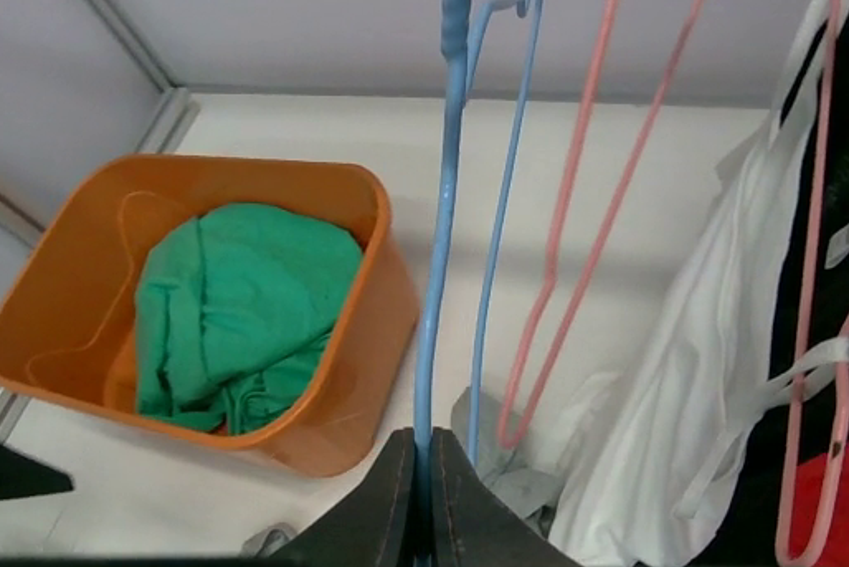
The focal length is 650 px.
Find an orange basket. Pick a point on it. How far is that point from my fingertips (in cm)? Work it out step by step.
Where the fingertips would meet: at (422, 445), depth: about 14.9 cm
Orange basket: at (60, 344), depth: about 68.7 cm
Forward = object depth - fingertip depth = 68.7 - 14.9 = 53.8 cm
Right of the fingertips: about -39.3 cm
Down from the fingertips: about -4.4 cm
Straight-line distance = sqrt(forward^2 + right^2 + down^2) = sqrt(53.8^2 + (-39.3)^2 + (-4.4)^2) = 66.8 cm
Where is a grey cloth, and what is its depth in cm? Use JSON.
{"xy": [527, 491], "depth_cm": 50.7}
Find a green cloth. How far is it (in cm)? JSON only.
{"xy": [240, 293], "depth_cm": 64.2}
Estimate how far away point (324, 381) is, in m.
0.482
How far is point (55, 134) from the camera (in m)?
0.883
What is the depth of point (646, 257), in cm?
64.0
